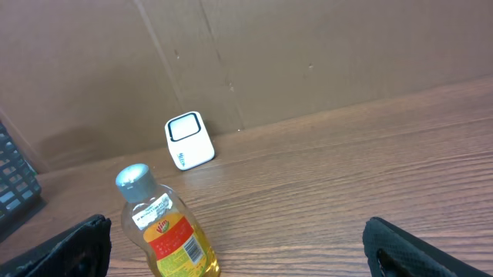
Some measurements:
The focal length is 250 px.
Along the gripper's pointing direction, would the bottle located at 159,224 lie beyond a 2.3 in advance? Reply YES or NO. YES
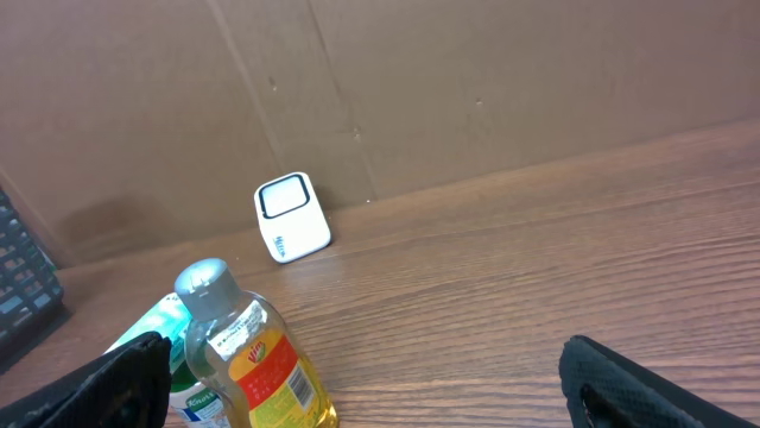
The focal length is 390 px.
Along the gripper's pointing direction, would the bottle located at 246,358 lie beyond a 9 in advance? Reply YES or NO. NO
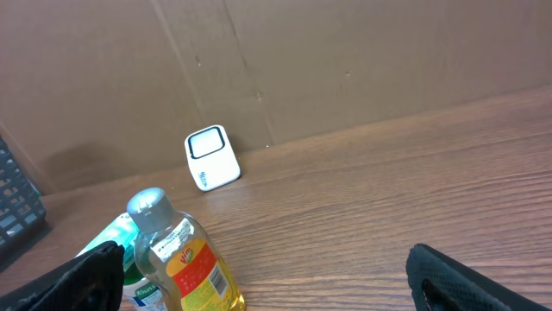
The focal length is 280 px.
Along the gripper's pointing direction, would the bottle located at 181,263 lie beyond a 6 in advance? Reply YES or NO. NO
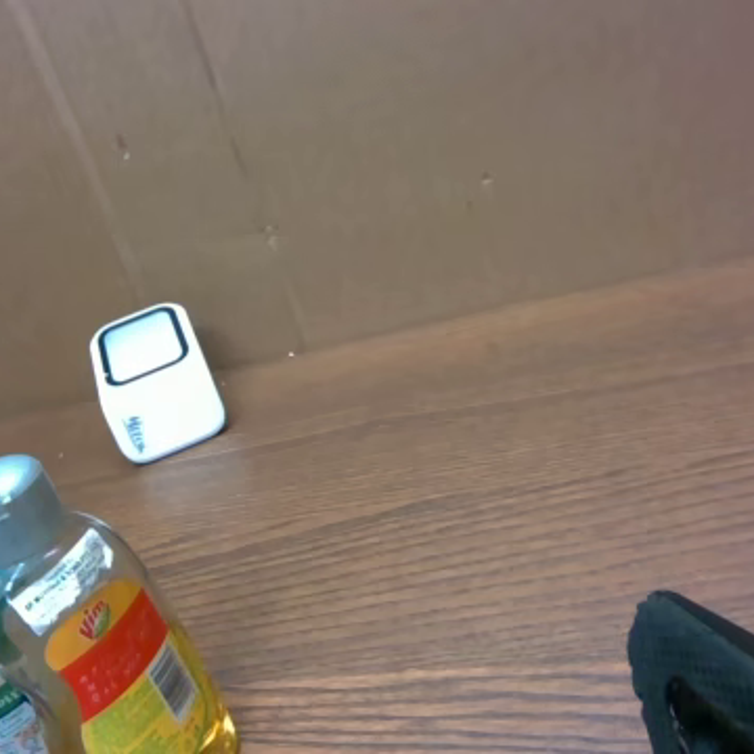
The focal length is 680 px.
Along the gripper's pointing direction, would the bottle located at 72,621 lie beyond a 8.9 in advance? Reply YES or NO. NO
